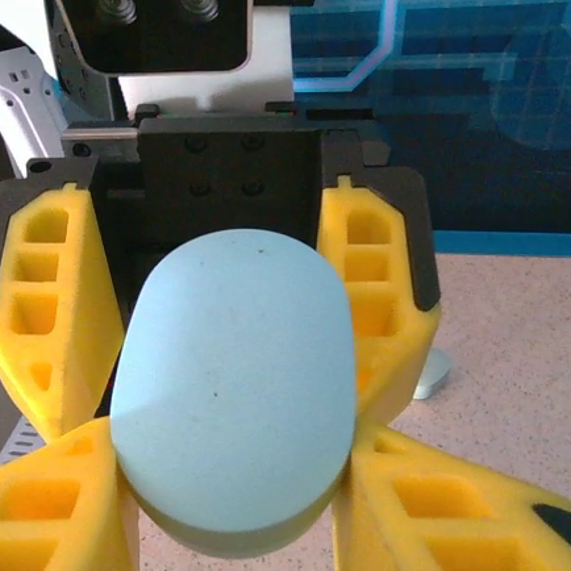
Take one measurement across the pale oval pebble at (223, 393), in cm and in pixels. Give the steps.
True size ~ 3.8 cm
Edges: (113, 393), (354, 393)
Apparent size = 354 - 113 = 241 px
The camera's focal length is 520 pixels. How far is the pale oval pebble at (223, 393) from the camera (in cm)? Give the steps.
Distance from the camera = focal length * true size / apparent size = 520 * 3.8 / 241 = 8.2 cm
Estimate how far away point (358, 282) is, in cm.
11.9
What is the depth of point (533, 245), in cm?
70.9
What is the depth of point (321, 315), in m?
0.091
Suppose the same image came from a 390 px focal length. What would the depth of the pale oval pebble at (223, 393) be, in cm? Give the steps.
Distance from the camera = focal length * true size / apparent size = 390 * 3.8 / 241 = 6.1 cm
